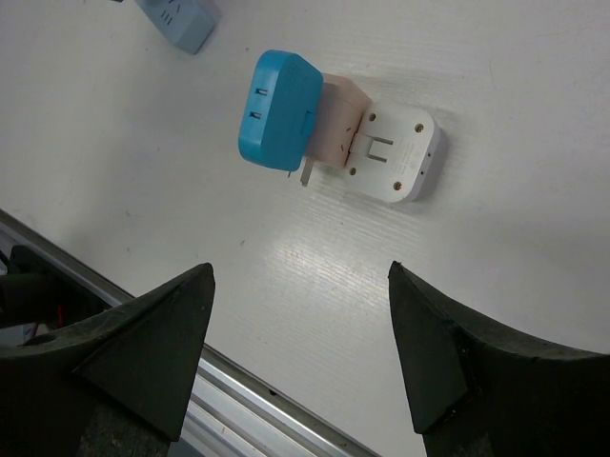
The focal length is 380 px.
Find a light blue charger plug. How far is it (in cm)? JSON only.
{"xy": [185, 21], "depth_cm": 34.8}
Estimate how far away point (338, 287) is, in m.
0.303
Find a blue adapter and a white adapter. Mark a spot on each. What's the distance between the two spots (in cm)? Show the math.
Blue adapter: pixel (278, 121), depth ≈ 20.9 cm
White adapter: pixel (395, 143), depth ≈ 25.1 cm
Gap in the image plane ≈ 7.4 cm
Depth gap = 25.1 - 20.9 = 4.2 cm
Straight-line distance = sqrt(gap in the image plane^2 + depth gap^2) = sqrt(7.4^2 + 4.2^2) = 8.5 cm
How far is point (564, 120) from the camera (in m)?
0.233
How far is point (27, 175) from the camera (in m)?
0.524
